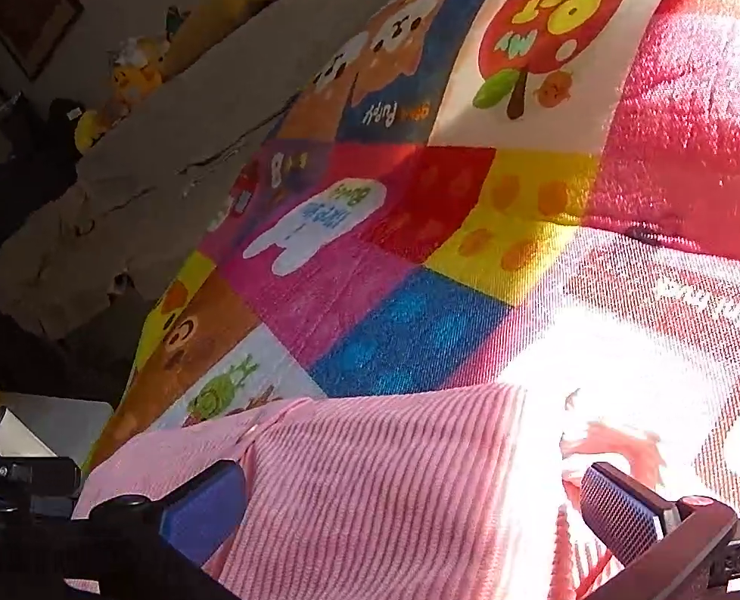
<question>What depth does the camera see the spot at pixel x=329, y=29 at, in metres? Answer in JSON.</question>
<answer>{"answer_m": 1.31}</answer>
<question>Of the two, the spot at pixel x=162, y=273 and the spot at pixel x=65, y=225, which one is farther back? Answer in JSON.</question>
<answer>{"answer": "spot at pixel x=65, y=225"}</answer>
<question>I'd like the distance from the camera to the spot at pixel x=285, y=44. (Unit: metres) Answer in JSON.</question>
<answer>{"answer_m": 1.39}</answer>
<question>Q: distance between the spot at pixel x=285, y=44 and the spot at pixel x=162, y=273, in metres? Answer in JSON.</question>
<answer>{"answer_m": 0.68}</answer>
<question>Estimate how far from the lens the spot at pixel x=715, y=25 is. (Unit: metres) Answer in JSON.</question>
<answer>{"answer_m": 0.24}</answer>
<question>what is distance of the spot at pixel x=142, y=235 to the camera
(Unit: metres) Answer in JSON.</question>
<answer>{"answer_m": 1.52}</answer>
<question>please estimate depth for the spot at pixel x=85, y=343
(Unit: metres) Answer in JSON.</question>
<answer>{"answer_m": 1.80}</answer>
